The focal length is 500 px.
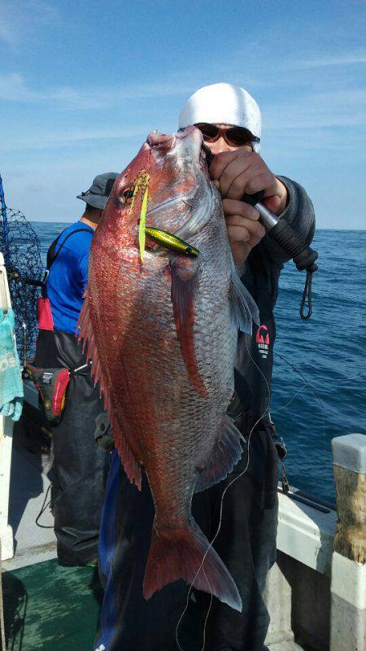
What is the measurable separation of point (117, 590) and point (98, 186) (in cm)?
293

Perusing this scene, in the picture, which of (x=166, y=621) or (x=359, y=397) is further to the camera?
(x=359, y=397)

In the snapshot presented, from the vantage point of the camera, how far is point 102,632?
206cm

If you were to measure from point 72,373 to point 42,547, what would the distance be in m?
1.45

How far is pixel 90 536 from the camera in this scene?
3631 millimetres

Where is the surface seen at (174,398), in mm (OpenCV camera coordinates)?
(-26, 223, 1532)

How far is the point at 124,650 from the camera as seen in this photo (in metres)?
1.91

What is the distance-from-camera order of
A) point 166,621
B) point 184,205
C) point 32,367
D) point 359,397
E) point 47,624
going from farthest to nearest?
point 359,397
point 32,367
point 47,624
point 166,621
point 184,205

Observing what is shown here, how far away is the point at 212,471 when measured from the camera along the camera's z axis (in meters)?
1.64

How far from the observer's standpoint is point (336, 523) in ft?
9.01

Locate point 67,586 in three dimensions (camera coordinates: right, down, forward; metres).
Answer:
(-0.80, 1.81, 3.46)

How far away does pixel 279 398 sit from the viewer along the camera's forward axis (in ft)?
31.1

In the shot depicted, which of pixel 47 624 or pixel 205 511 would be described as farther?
pixel 47 624

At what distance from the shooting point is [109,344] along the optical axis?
154 cm

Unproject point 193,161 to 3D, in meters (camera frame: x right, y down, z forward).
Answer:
(0.03, -0.51, 1.55)

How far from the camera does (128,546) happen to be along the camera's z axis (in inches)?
77.1

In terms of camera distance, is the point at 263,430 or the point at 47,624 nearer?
the point at 263,430

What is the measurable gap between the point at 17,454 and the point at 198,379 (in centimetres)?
446

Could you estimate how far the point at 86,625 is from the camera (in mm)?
3076

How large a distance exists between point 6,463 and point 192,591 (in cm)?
156

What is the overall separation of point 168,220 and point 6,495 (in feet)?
9.14

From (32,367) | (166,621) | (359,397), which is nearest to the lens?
(166,621)

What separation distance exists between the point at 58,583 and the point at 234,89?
3.31 m
